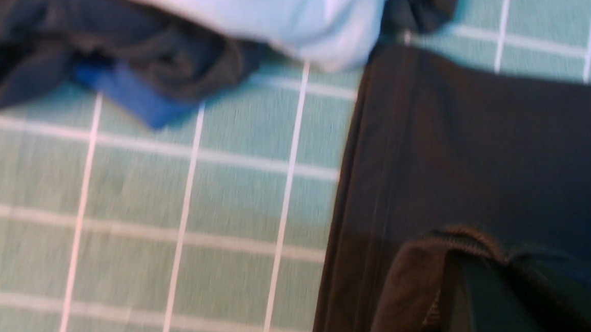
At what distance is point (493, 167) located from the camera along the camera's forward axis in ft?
0.747

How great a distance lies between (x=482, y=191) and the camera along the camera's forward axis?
8.96 inches

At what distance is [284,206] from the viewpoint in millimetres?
226

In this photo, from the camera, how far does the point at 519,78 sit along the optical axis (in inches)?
8.96

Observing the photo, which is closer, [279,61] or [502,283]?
[502,283]

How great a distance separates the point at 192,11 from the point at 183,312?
142 mm

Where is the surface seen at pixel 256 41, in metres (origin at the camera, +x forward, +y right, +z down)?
(0.201, -0.017, -0.054)

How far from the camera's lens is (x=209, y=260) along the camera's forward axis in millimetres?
225

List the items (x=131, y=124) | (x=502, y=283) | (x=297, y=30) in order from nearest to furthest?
(x=502, y=283) < (x=297, y=30) < (x=131, y=124)

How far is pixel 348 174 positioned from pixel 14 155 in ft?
0.515

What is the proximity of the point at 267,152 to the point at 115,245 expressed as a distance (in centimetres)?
8.5

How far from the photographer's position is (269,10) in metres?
0.169

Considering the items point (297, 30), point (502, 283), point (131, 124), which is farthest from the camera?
point (131, 124)

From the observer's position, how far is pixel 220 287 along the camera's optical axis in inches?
8.87

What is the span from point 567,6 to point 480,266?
0.613 feet

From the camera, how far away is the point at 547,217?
0.754 ft

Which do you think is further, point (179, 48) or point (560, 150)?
point (560, 150)

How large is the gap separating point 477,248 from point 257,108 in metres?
0.141

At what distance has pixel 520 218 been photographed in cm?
22.9

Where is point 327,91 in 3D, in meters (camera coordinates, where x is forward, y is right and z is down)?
(0.225, 0.016, -0.036)

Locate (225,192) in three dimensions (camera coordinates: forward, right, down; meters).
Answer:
(0.224, -0.034, 0.013)

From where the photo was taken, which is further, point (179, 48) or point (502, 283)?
point (179, 48)

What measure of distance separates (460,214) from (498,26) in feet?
0.312
